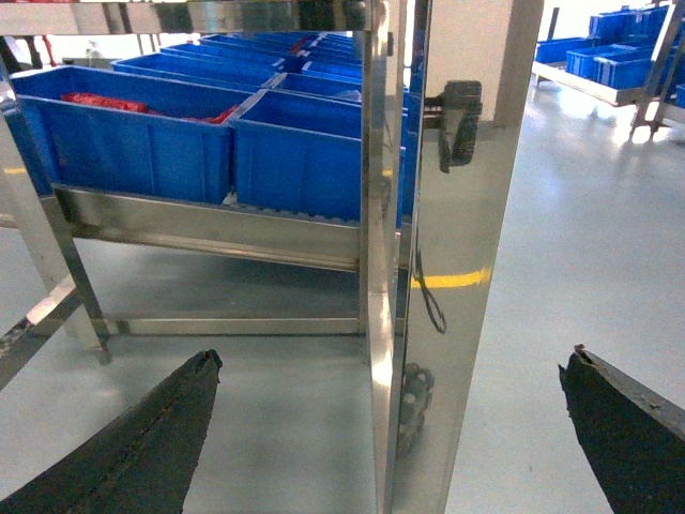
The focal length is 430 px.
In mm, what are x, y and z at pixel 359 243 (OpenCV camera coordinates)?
(20, -45, 884)

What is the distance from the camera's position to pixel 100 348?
0.883 m

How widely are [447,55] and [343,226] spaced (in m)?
0.723

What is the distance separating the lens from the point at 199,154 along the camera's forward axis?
0.835 m

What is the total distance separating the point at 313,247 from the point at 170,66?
1043mm

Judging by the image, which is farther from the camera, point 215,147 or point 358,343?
point 358,343

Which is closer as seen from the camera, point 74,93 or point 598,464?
point 598,464

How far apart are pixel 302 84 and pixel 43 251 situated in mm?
965

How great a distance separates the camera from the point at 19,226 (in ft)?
2.628

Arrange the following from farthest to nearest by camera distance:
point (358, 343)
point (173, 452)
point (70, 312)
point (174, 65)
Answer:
point (174, 65) → point (358, 343) → point (70, 312) → point (173, 452)

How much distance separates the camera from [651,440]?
72 mm

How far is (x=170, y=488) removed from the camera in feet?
0.271

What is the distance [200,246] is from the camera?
89.5 centimetres

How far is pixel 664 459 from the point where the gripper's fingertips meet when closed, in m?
0.054

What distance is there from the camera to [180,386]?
0.086 meters

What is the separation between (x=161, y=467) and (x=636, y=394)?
9.0 centimetres

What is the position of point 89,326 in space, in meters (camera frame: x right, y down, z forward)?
(-0.516, 0.120, 0.846)

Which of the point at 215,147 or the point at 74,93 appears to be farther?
the point at 74,93

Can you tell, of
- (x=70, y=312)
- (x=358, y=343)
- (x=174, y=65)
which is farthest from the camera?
(x=174, y=65)

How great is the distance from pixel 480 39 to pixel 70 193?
90.5cm

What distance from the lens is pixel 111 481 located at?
6.7 cm

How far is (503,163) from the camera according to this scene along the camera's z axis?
0.165 m

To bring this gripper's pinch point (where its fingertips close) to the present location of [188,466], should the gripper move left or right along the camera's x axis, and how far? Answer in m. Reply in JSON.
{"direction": "left", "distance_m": 0.043}

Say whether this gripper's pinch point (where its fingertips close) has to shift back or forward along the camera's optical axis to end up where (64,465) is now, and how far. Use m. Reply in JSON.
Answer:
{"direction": "back", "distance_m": 0.033}

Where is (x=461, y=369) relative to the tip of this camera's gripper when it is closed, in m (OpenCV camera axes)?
(0.051, 0.033, 0.128)

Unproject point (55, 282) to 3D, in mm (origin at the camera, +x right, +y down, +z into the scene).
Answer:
(-591, 33, 856)
